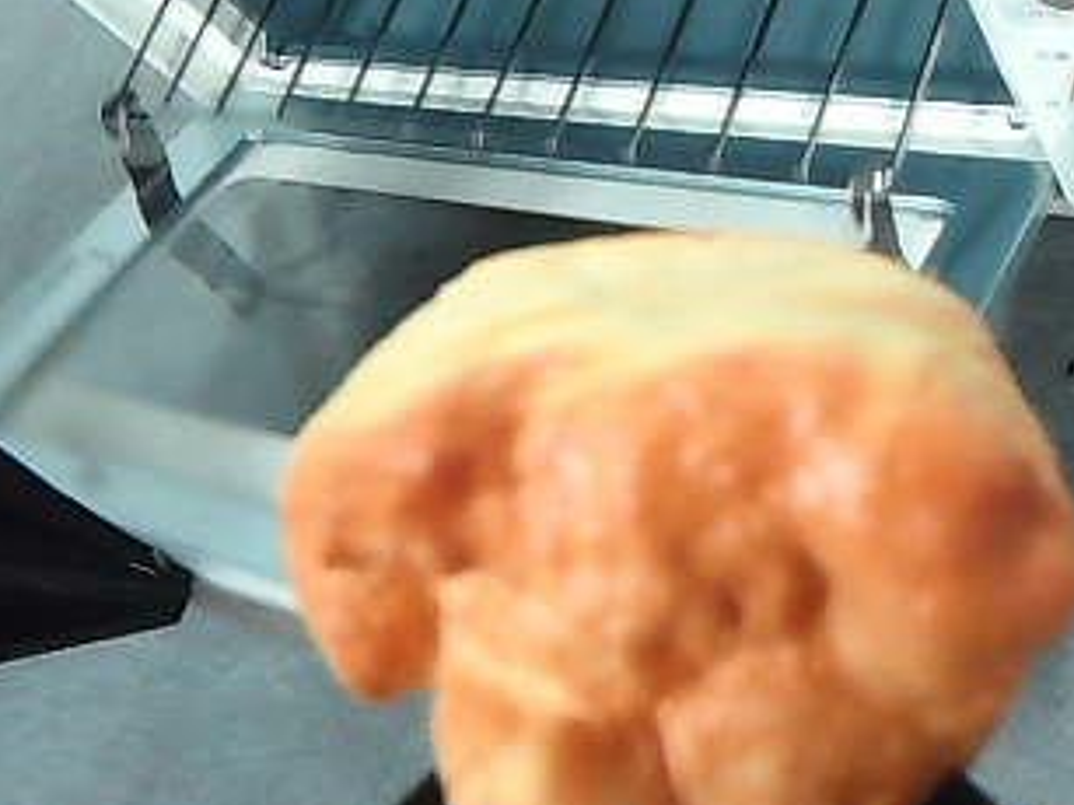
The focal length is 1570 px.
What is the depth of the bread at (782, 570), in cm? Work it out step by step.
True size ≈ 3.8 cm
Opposite edges: (450, 804), (1023, 402)
Size in the image = √((1023 - 450)² + (804 - 402)²) = 700 px
Depth = focal length · true size / size in the image = 1570 · 3.8 / 700 = 8.5 cm
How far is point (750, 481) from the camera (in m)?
0.080
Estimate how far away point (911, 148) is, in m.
0.385
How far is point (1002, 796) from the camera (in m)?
0.355
